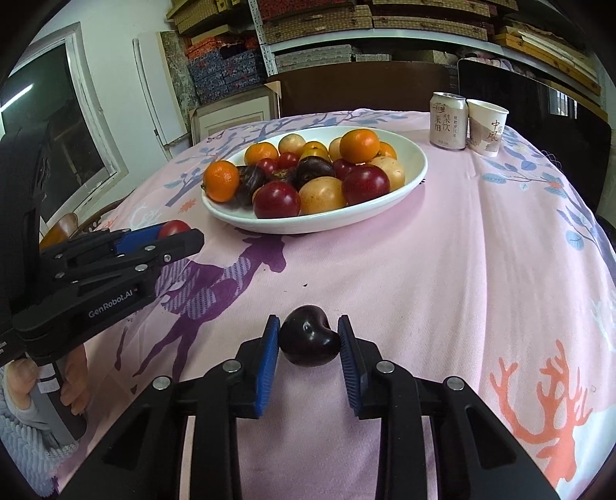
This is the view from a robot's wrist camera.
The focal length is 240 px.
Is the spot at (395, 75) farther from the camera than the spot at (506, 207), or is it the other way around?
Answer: The spot at (395, 75), I'd say.
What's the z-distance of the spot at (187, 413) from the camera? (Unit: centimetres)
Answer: Approximately 6 centimetres.
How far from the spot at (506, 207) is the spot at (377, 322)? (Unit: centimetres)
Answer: Best guess: 19 centimetres.
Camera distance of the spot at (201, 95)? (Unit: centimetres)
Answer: That's 117 centimetres.
